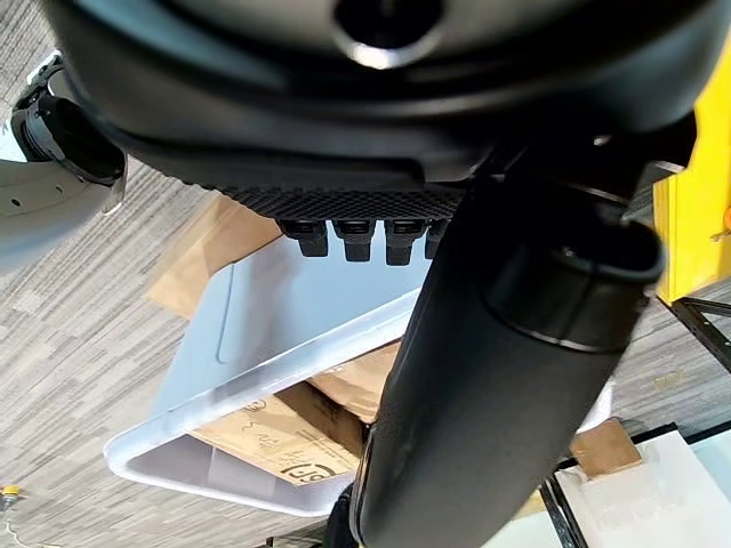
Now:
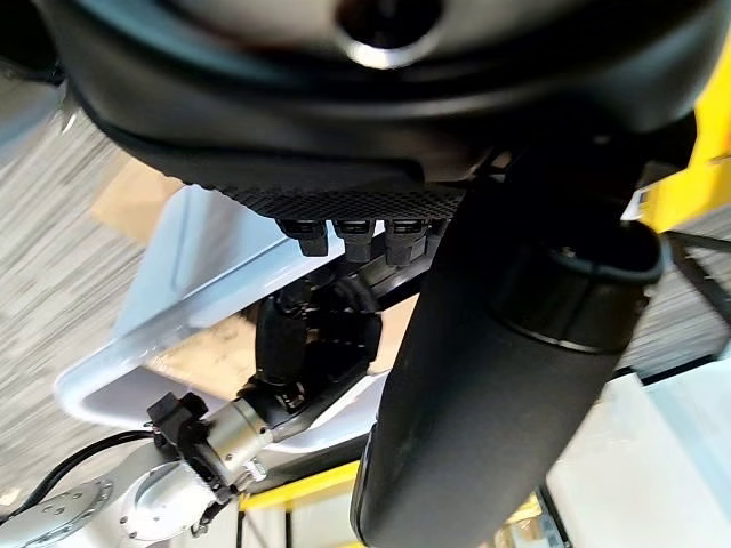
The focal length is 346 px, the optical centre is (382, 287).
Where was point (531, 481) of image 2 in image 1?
on the gripper
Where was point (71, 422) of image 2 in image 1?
[116, 479]
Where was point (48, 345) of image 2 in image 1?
[108, 406]
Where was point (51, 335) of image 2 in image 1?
[113, 397]
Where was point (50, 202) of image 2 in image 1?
[129, 288]
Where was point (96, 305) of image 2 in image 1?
[155, 371]
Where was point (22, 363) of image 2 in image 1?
[82, 423]
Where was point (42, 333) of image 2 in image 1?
[105, 396]
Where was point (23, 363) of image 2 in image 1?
[83, 423]
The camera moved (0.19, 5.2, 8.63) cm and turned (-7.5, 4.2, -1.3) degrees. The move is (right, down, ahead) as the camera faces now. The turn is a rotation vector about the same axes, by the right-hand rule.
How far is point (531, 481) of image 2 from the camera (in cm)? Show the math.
Same point in image 1: it moves with the camera, so can't triangulate
Depth by eye ~ 7.1 cm
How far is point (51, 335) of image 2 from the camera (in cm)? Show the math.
Same point in image 1: (113, 397)
Lens distortion: small
Corrected for the turn = (113, 397) rotated by (7.5, -4.2, 1.3) degrees = (78, 348)
Disparity in x = 78 - 51 = 27 px
Pixels from centre = 78 - 382 = -304 px
Depth = (focal length * move right - pixels from centre * move ahead) / disparity = (346 * 0.19 - (-304) * 8.63) / 27 = (65.74 - (-2623.52)) / 27 = 2689.26 / 27 = 99.6 cm
